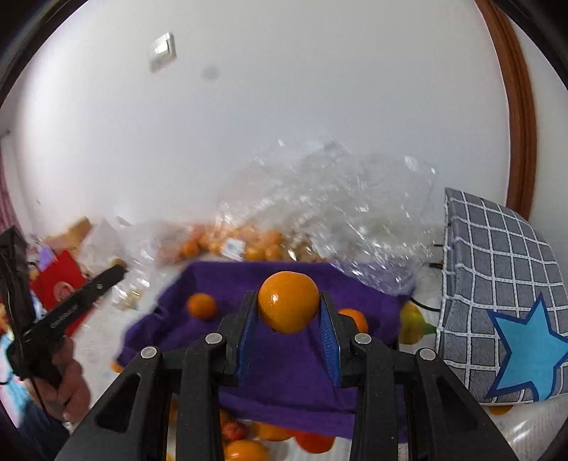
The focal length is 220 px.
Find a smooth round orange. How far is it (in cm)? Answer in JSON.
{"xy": [288, 296], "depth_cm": 10.9}
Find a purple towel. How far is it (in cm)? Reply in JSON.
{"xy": [287, 388], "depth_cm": 18.7}
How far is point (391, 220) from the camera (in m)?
0.27
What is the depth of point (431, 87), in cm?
27.3
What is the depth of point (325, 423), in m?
0.13
